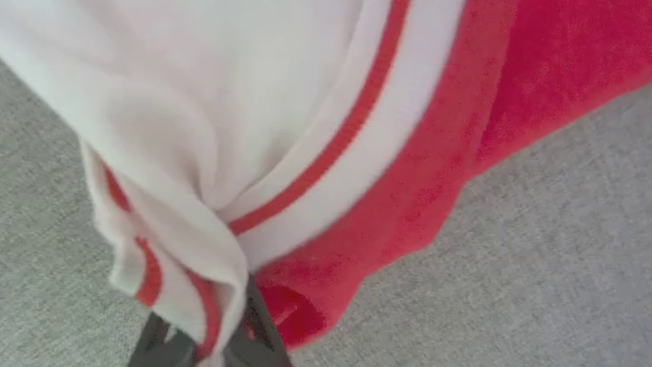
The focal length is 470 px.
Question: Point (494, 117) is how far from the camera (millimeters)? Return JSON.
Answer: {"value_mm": 129}

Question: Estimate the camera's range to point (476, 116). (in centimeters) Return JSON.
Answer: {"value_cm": 12.4}

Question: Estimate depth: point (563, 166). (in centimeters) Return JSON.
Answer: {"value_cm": 14.6}

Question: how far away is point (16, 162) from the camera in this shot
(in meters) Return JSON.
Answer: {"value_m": 0.107}

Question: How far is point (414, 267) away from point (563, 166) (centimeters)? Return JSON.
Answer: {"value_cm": 5.0}

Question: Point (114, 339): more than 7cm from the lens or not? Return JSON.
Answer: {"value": true}

